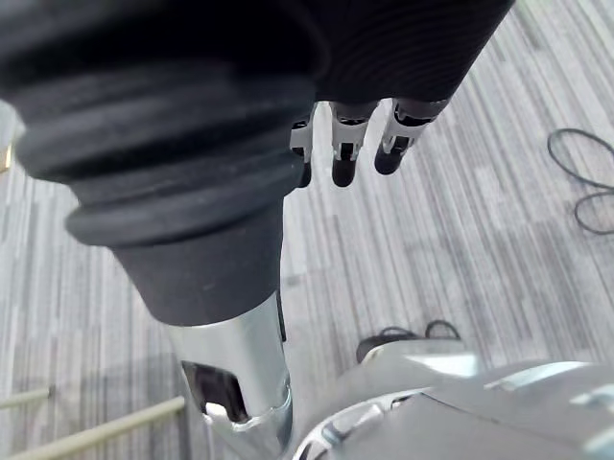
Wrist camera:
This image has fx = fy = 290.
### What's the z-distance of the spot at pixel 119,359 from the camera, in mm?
Around 724 mm.

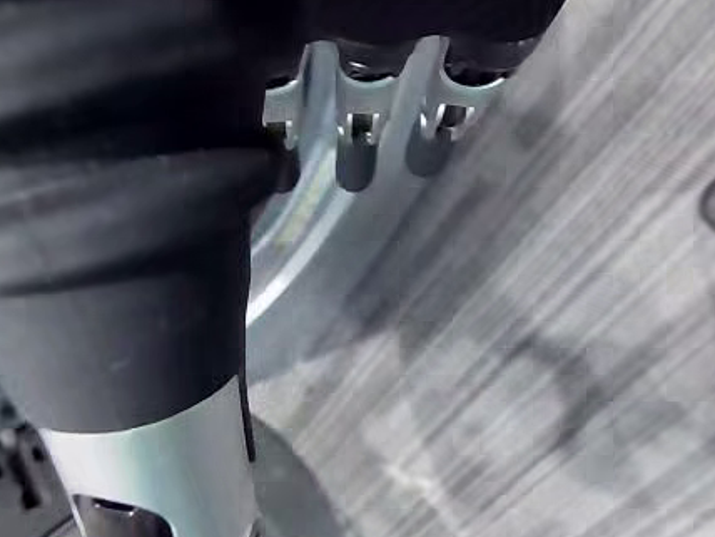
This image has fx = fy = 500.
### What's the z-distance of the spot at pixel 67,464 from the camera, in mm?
Around 59 mm.

